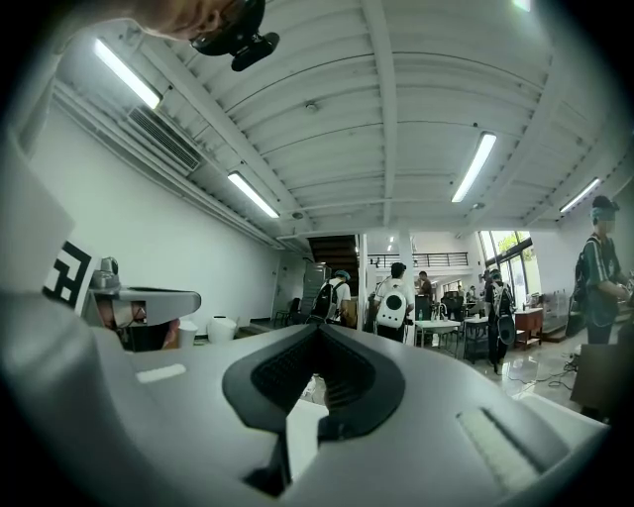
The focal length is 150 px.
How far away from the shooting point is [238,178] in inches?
65.27

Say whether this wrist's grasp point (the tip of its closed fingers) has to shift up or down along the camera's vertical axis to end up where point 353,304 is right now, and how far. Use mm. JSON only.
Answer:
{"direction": "down", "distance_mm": 930}

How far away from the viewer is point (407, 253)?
8.528ft

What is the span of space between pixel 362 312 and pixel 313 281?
3.952 feet

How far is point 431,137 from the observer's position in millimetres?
1188

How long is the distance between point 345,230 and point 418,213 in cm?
152.4

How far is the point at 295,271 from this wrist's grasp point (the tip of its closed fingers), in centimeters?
481.7

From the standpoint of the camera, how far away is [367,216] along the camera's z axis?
299.7 centimetres

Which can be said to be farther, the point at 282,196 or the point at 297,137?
the point at 282,196

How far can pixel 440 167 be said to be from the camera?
5.033ft

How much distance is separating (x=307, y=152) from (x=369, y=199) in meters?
1.145

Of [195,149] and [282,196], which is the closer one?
[195,149]

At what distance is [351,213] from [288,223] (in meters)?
1.476

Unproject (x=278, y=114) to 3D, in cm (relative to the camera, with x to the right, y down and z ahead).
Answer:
(-43.2, -140.9, 119.8)

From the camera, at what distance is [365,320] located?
277.8 cm

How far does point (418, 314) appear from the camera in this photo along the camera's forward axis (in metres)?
2.285

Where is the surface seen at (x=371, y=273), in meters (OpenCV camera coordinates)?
(1.304, 0.595, 3.659)

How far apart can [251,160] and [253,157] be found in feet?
0.154

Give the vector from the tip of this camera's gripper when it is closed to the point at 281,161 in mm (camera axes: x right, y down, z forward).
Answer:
(-521, -1259, 1722)

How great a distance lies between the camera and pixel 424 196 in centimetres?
212.7

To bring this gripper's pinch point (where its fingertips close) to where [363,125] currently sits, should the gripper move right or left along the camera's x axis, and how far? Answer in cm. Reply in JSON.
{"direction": "right", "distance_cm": 45.0}

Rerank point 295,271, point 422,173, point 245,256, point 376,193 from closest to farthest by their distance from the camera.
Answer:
point 422,173
point 376,193
point 245,256
point 295,271

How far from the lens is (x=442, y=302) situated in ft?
8.414

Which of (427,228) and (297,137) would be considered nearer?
(297,137)

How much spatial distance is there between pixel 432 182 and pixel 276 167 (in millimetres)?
2299

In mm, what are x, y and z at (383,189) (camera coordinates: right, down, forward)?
(997, -960, 2163)

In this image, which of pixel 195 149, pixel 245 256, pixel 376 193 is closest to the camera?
pixel 195 149
